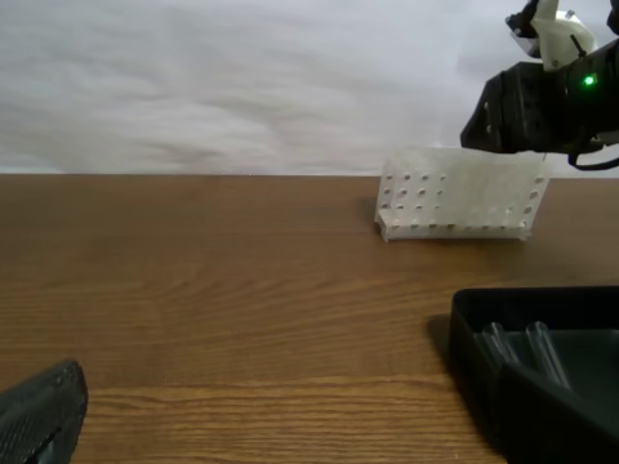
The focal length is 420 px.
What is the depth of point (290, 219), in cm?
52.1
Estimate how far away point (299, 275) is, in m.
0.424
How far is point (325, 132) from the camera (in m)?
0.608
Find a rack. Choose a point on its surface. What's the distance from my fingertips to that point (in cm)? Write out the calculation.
Where the fingertips would meet: pixel (287, 387), depth ≈ 9.6 cm
Rack: pixel (458, 193), depth ≈ 46.6 cm
Forward = object depth - fingertip depth = 46.6 - 9.6 = 37.0 cm
Right of the fingertips ≈ 19.2 cm
Down from the fingertips ≈ -8.0 cm
Straight-line distance = sqrt(forward^2 + right^2 + down^2) = sqrt(37.0^2 + 19.2^2 + (-8.0)^2) = 42.4 cm
